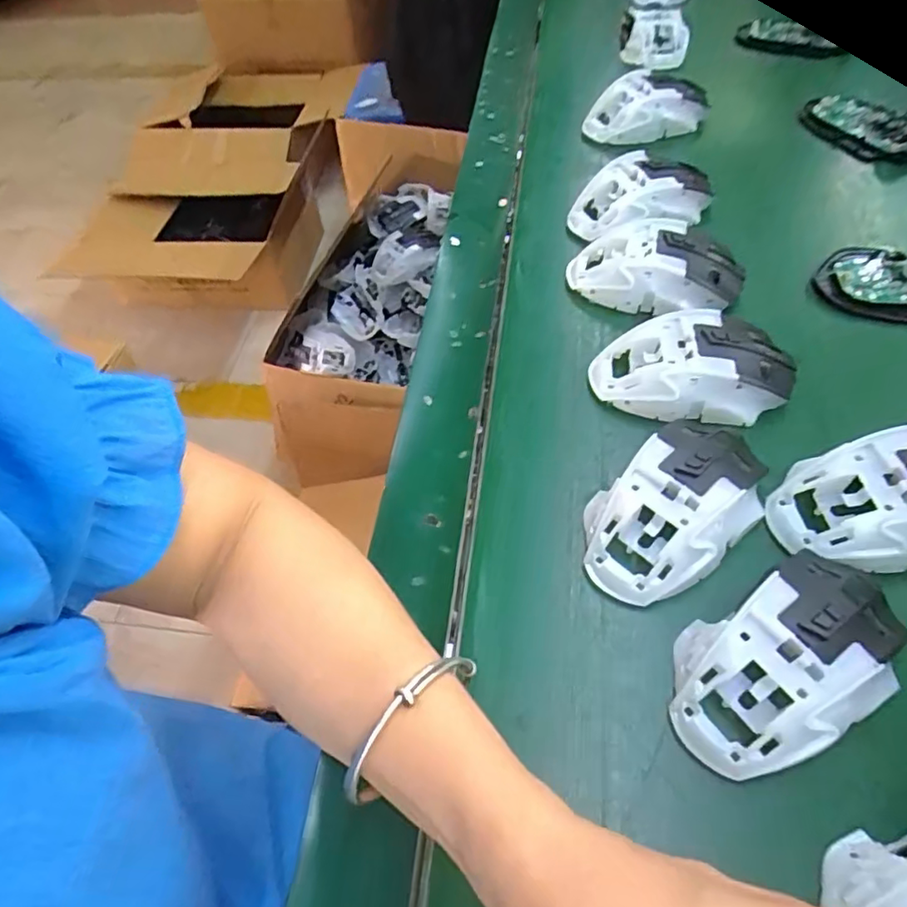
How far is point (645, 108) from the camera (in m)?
0.520
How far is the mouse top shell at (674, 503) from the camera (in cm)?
30.3
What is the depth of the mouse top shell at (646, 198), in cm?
46.4
